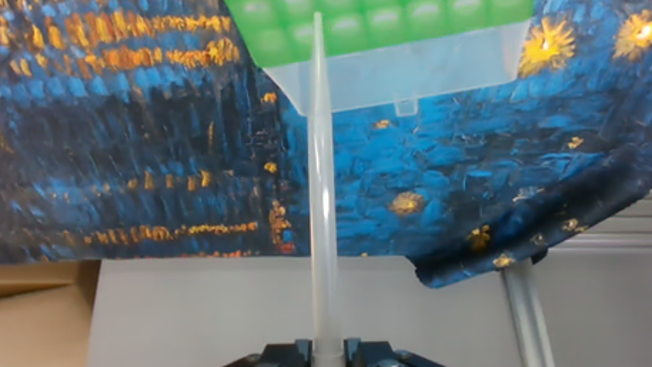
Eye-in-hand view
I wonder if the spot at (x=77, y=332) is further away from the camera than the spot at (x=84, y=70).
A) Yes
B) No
A
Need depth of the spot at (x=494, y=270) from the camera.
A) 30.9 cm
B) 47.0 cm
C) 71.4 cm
C
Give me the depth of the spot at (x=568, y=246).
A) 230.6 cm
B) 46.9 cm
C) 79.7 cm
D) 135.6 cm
C
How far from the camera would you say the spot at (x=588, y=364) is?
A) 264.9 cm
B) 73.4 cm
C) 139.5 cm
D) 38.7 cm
B
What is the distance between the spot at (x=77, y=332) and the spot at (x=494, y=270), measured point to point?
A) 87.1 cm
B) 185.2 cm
A
